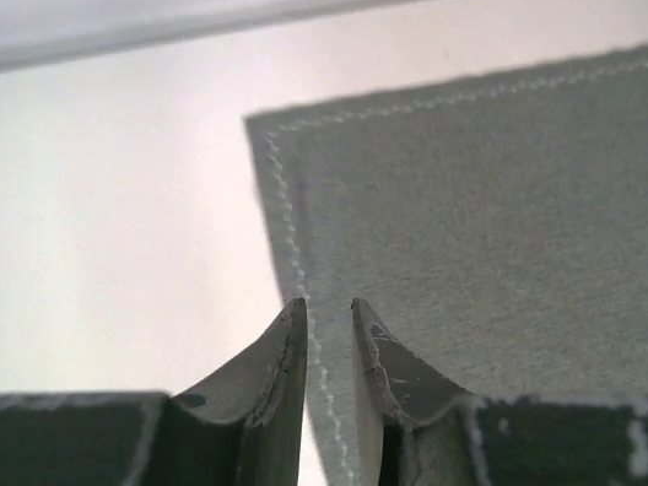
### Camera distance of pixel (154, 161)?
466 mm.

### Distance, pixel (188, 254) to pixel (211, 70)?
189 mm.

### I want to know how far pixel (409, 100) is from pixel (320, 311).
229 mm.

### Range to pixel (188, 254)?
447 mm.

